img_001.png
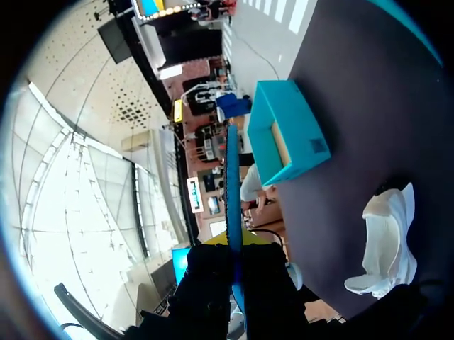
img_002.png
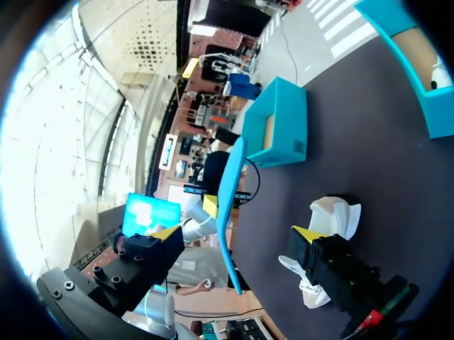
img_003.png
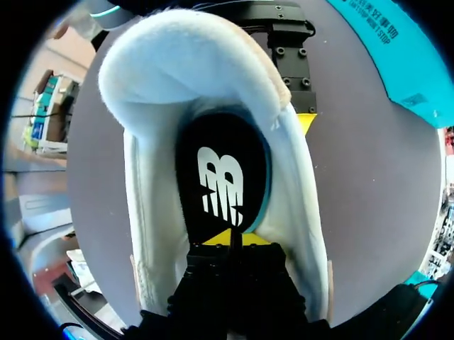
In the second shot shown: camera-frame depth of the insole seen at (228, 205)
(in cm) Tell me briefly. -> It's 17cm away.
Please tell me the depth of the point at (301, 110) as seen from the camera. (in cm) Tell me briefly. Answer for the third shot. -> 7cm or so.
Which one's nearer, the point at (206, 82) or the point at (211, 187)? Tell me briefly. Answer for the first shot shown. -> The point at (206, 82) is in front.
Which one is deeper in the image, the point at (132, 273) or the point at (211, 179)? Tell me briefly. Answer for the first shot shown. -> That would be the point at (211, 179).
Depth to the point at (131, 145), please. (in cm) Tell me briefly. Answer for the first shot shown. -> It's about 529cm away.
